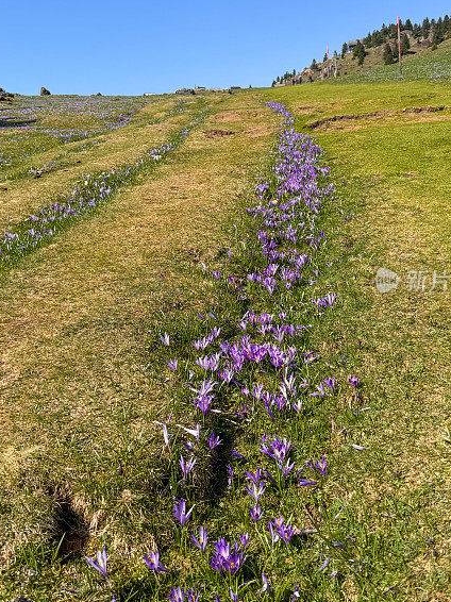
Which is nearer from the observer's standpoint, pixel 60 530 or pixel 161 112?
pixel 60 530

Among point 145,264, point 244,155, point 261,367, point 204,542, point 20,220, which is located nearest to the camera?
point 204,542

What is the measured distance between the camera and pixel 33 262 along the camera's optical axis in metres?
7.26

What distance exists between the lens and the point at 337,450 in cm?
347

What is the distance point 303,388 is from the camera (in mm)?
4166

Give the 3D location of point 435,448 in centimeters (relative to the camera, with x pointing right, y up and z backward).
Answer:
(155, -108, -320)

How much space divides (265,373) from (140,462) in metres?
1.58

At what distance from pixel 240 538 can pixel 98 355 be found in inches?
95.9

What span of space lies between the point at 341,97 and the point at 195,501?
3001 cm

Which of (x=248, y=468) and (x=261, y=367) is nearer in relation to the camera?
(x=248, y=468)

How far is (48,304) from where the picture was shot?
581 cm

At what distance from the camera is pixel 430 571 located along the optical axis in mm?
2509

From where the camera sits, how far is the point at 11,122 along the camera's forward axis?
36.3 metres

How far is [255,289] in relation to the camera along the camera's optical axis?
19.7 ft

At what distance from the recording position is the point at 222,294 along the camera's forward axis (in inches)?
228

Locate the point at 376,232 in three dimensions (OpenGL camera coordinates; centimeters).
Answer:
(242, 111, -683)

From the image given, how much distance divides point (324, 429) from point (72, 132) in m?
28.4

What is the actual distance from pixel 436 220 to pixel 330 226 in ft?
5.73

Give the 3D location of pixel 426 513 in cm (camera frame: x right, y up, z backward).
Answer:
(129, -135, -281)

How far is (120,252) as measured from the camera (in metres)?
7.20

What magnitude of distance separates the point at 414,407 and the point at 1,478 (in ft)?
10.5

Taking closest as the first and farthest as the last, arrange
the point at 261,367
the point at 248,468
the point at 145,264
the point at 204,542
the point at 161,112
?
the point at 204,542, the point at 248,468, the point at 261,367, the point at 145,264, the point at 161,112
